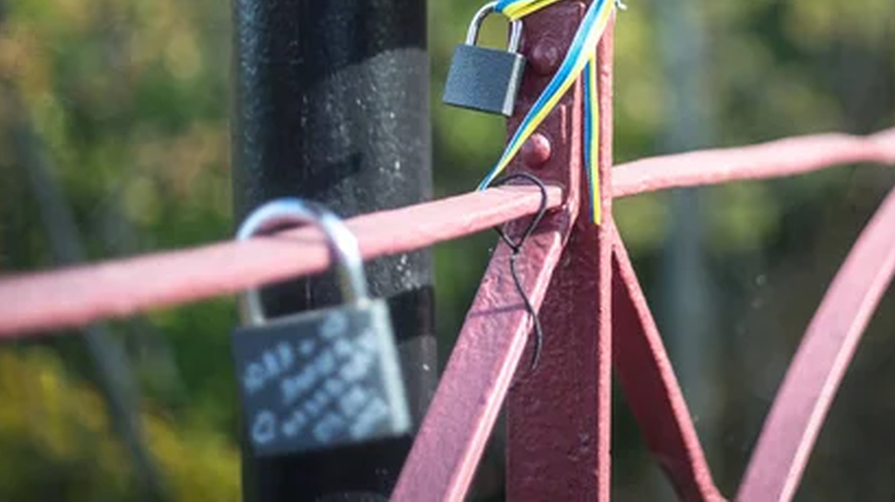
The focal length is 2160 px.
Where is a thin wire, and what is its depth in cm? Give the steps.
Pixel: (516, 256)
Edges: (522, 173), (531, 369)
Size in pixels = √((531 - 522)² + (369 - 173)²) = 196 px
Real size ≈ 8.8 cm
Distance = focal length × real size / size in pixels = 2160 × 8.8 / 196 = 97.0 cm
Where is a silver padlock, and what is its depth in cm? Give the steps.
Pixel: (317, 354)
Edges: (297, 199), (328, 446)
Size in pixels = √((328 - 297)² + (446 - 199)²) = 249 px
Real size ≈ 9.2 cm
Distance = focal length × real size / size in pixels = 2160 × 9.2 / 249 = 79.8 cm
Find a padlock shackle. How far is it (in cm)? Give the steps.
Pixel: (332, 236)
Edges: (236, 236), (361, 260)
Size in pixels = √((361 - 236)² + (260 - 236)²) = 127 px
Real size ≈ 4.9 cm
Distance = focal length × real size / size in pixels = 2160 × 4.9 / 127 = 83.3 cm
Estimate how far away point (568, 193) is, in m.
0.972
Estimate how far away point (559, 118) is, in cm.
97.3
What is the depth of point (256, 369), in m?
0.801
